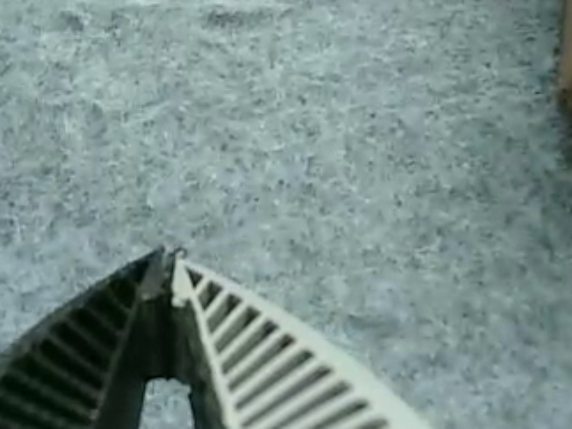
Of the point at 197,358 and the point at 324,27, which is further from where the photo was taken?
the point at 324,27

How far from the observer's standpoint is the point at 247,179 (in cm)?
16.9

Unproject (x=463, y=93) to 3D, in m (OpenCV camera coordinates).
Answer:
(0.037, -0.026, 0.170)

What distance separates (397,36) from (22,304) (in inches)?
3.88

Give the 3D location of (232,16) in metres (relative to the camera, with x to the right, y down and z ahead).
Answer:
(-0.012, -0.045, 0.178)

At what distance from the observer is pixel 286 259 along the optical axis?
164 millimetres

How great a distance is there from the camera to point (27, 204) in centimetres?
17.1

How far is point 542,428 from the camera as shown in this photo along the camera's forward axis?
0.505ft

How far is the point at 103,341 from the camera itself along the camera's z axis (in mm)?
108

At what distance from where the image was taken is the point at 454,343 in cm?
15.8

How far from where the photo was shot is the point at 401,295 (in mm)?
161

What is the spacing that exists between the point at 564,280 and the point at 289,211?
54 mm

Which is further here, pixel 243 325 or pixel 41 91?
pixel 41 91

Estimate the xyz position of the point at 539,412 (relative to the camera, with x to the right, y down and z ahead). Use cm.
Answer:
(4.6, 3.6, 15.5)

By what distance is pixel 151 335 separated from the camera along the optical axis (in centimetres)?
11.9

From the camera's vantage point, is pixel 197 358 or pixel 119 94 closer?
pixel 197 358

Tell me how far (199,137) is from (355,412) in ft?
0.30

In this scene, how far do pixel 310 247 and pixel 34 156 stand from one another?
0.06 m

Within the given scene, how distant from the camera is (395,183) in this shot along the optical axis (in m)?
0.17
